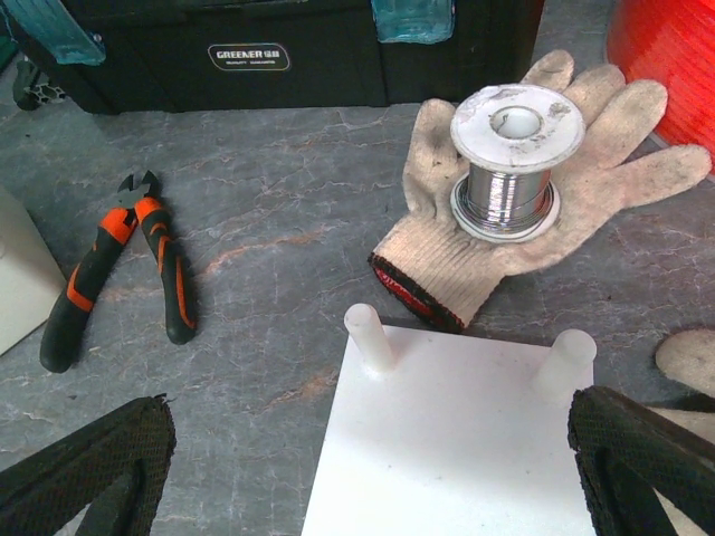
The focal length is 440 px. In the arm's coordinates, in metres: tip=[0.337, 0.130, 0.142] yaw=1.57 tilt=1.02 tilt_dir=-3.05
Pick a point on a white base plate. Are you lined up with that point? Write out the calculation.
White base plate: at (445, 446)
Spot straight below the gripper: (402, 472)
Offset right in the image ~ 0.020 m
Offset up in the image ~ 0.011 m
Image right, in the arm's axes = (cos(yaw), sin(yaw)) = (cos(1.57), sin(1.57)) = (0.001, 1.000)
Image up, in the arm's axes = (-sin(yaw), cos(yaw)) = (-1.000, 0.001)
Move = offset right * image right + offset up * image up = 0.020 * (0.001, 1.000) + 0.011 * (-1.000, 0.001) = (-0.011, 0.020) m
New position = tip + move = (0.337, 0.130) + (-0.011, 0.020) = (0.326, 0.150) m
Distance to move = sqrt((-0.011)**2 + 0.020**2) = 0.023 m
Lined up (within 0.02 m)? 0.023 >= 0.02, so no
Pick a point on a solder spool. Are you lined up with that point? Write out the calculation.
Solder spool: at (515, 131)
Spot straight below the gripper: (402, 472)
Offset right in the image ~ 0.068 m
Offset up in the image ~ 0.147 m
Image right, in the arm's axes = (cos(yaw), sin(yaw)) = (cos(1.57), sin(1.57)) = (0.001, 1.000)
Image up, in the arm's axes = (-sin(yaw), cos(yaw)) = (-1.000, 0.001)
Move = offset right * image right + offset up * image up = 0.068 * (0.001, 1.000) + 0.147 * (-1.000, 0.001) = (-0.147, 0.068) m
New position = tip + move = (0.337, 0.130) + (-0.147, 0.068) = (0.190, 0.198) m
Distance to move = sqrt((-0.147)**2 + 0.068**2) = 0.162 m
Lined up (within 0.02 m)? 0.162 >= 0.02, so no
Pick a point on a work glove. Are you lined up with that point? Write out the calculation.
Work glove: at (440, 270)
Spot straight below the gripper: (402, 472)
Offset right in the image ~ 0.026 m
Offset up in the image ~ 0.101 m
Image right, in the arm's axes = (cos(yaw), sin(yaw)) = (cos(1.57), sin(1.57)) = (0.001, 1.000)
Image up, in the arm's axes = (-sin(yaw), cos(yaw)) = (-1.000, 0.001)
Move = offset right * image right + offset up * image up = 0.026 * (0.001, 1.000) + 0.101 * (-1.000, 0.001) = (-0.101, 0.026) m
New position = tip + move = (0.337, 0.130) + (-0.101, 0.026) = (0.236, 0.156) m
Distance to move = sqrt((-0.101)**2 + 0.026**2) = 0.104 m
Lined up (within 0.02 m)? 0.104 >= 0.02, so no
